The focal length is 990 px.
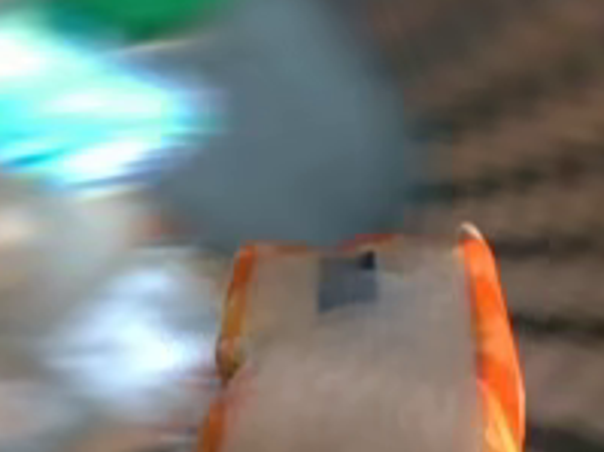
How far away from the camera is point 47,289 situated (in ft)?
1.110

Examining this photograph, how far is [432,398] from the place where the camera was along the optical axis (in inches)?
2.86

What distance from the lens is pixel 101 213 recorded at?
35.6 cm

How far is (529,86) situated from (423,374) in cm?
26.9

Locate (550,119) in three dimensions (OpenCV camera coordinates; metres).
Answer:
(0.082, -0.035, 0.323)

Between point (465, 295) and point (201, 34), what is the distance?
0.331 m

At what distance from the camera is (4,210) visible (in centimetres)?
34.2

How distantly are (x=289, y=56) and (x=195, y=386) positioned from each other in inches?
5.58

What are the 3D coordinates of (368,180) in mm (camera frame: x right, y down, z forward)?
(28, -19, 408)

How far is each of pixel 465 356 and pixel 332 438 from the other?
13 millimetres

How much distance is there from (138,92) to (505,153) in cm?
12.9

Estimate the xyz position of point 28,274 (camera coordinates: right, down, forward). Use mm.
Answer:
(-92, 17, 339)

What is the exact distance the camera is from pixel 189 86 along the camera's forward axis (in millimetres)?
395

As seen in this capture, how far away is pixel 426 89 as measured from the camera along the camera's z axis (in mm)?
382

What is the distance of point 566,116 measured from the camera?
1.036ft

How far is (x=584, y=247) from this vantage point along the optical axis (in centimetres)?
27.8

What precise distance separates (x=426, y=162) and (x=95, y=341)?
15.1cm

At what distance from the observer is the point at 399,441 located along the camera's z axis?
0.229ft
